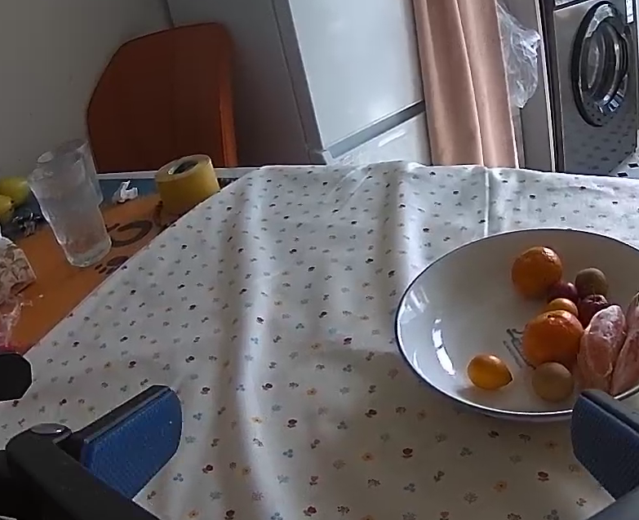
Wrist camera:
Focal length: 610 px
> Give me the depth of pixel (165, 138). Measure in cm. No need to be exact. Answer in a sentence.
In this image, the depth of pixel (165, 138) is roughly 140 cm.
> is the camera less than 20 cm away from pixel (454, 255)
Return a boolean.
False
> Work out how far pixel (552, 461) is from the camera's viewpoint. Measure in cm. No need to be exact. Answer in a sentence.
Measured from the camera, pixel (552, 461) is 34 cm away.
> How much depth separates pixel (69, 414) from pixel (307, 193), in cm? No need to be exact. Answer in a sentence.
In this image, pixel (307, 193) is behind pixel (69, 414) by roughly 26 cm.
